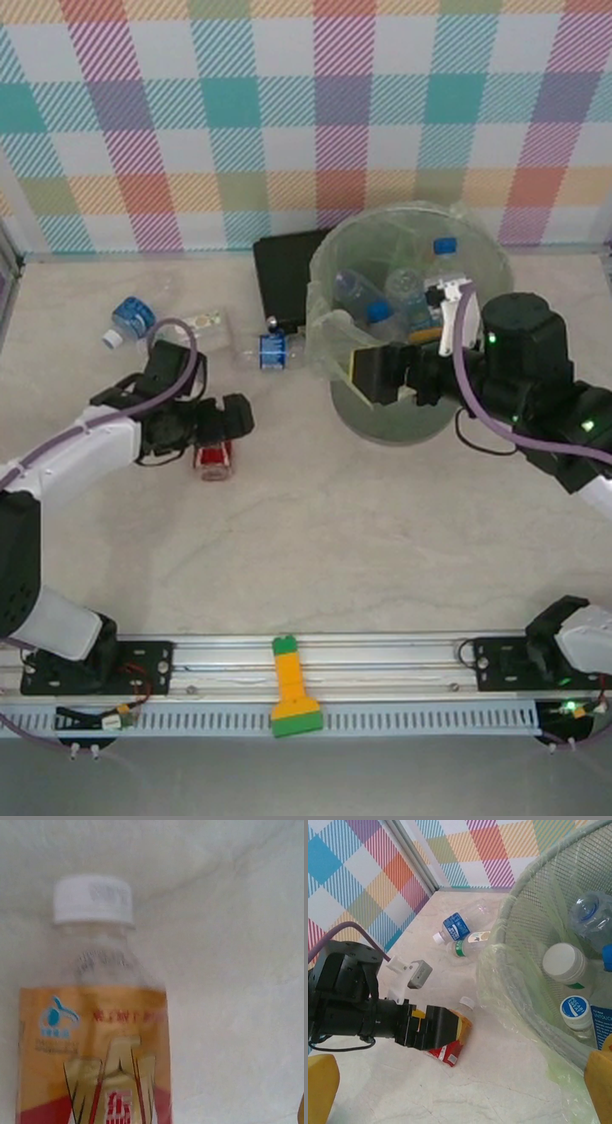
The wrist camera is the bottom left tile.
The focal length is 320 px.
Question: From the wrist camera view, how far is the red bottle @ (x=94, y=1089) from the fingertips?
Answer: 16 millimetres

